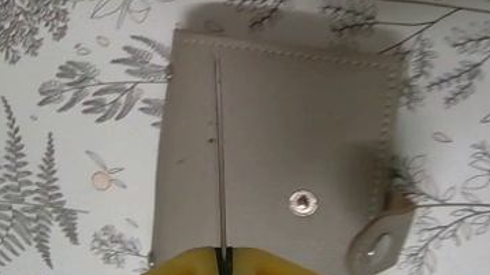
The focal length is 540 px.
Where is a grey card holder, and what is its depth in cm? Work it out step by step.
Position in the image: (274, 158)
Opposite edges: (161, 144), (388, 172)
Span in the image = sqrt((388 - 161)^2 + (172 - 144)^2) = 229 px
Physical span ≈ 7.9 cm
Depth = focal length * physical span / span in the image = 540 * 7.9 / 229 = 18.6 cm
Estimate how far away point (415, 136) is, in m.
0.177
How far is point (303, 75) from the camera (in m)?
0.177
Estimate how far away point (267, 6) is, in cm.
18.9
